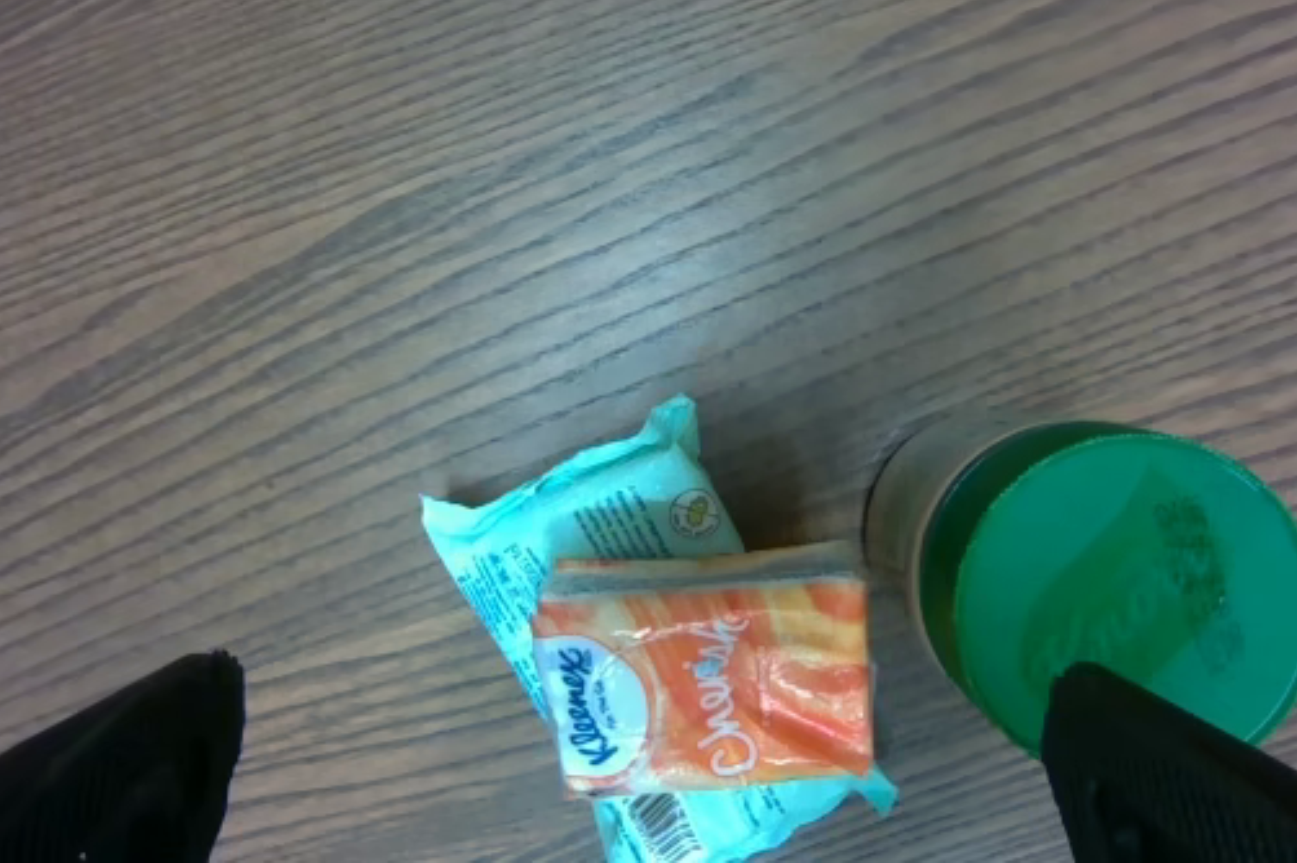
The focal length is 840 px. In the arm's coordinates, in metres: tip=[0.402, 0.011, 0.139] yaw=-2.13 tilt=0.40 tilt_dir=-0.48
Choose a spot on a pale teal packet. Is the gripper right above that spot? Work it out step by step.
Pale teal packet: at (623, 505)
Where the gripper would land: (666, 525)
Offset right in the picture ≈ -0.010 m
Offset up in the picture ≈ 0.004 m
Picture right, in the arm's axes = (cos(yaw), sin(yaw)) = (cos(-2.13), sin(-2.13)) = (-0.531, -0.848)
Picture up, in the arm's axes = (-sin(yaw), cos(yaw)) = (0.848, -0.531)
Move = offset right × picture right + offset up × picture up = -0.010 × (-0.531, -0.848) + 0.004 × (0.848, -0.531) = (0.009, 0.006) m
New position = tip + move = (0.402, 0.011) + (0.009, 0.006) = (0.411, 0.017) m
Distance to move = √(0.009² + 0.006²) = 0.011 m
Lined up (within 0.02 m)? 0.011 < 0.02, so yes
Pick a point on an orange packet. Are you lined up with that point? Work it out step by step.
Orange packet: at (698, 652)
Where the gripper would land: (666, 525)
Offset right in the picture ≈ 0.008 m
Offset up in the picture ≈ -0.022 m
Picture right, in the arm's axes = (cos(yaw), sin(yaw)) = (cos(-2.13), sin(-2.13)) = (-0.531, -0.848)
Picture up, in the arm's axes = (-sin(yaw), cos(yaw)) = (0.848, -0.531)
Move = offset right × picture right + offset up × picture up = 0.008 × (-0.531, -0.848) + (-0.022) × (0.848, -0.531) = (-0.023, 0.005) m
New position = tip + move = (0.402, 0.011) + (-0.023, 0.005) = (0.379, 0.016) m
Distance to move = √((-0.023)² + 0.005²) = 0.024 m
Lined up (within 0.02 m)? 0.024 ≥ 0.02, so no
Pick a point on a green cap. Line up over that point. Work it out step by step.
Green cap: at (1135, 564)
Where the gripper would land: (666, 525)
Offset right in the picture ≈ 0.086 m
Offset up in the picture ≈ 0.003 m
Picture right, in the arm's axes = (cos(yaw), sin(yaw)) = (cos(-2.13), sin(-2.13)) = (-0.531, -0.848)
Picture up, in the arm's axes = (-sin(yaw), cos(yaw)) = (0.848, -0.531)
Move = offset right × picture right + offset up × picture up = 0.086 × (-0.531, -0.848) + 0.003 × (0.848, -0.531) = (-0.043, -0.075) m
New position = tip + move = (0.402, 0.011) + (-0.043, -0.075) = (0.359, -0.064) m
Distance to move = √((-0.043)² + (-0.075)²) = 0.086 m
Lined up already (within 0.02 m)? 0.086 ≥ 0.02, so no
